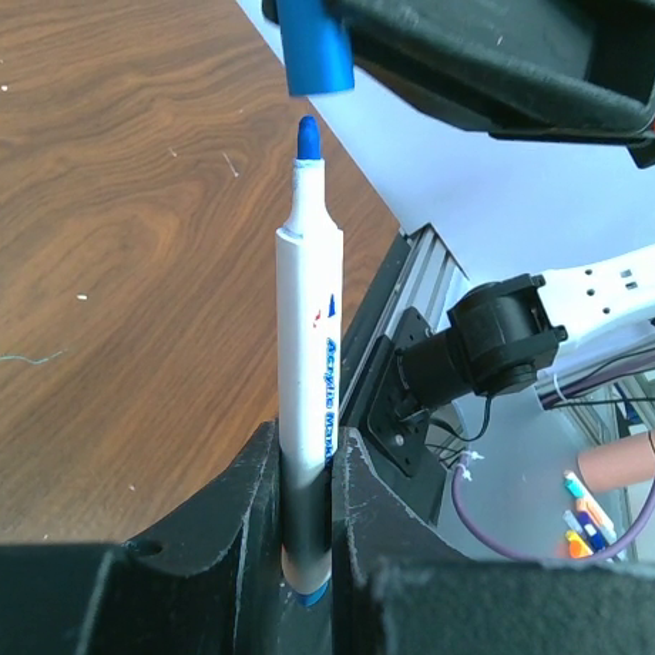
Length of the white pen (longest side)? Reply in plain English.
The real-world length of the white pen comes to approximately 10.4 centimeters.
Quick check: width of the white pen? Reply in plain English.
The white pen has a width of 1.2 centimeters.
